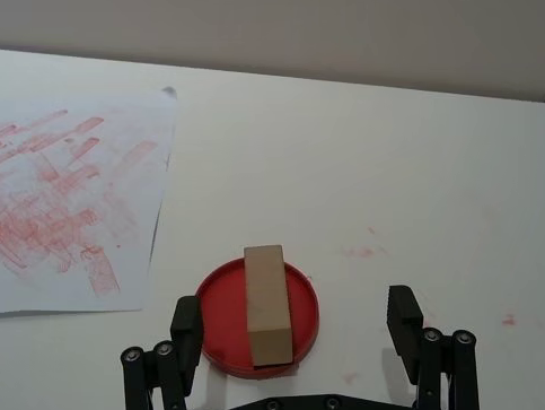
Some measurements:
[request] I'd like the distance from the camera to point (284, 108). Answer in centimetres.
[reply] Looks like 35.3 centimetres.
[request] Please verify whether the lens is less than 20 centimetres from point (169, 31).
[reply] no
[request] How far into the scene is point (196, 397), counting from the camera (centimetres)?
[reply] Close to 20.4 centimetres.
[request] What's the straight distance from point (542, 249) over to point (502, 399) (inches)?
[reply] Close to 4.0 inches.
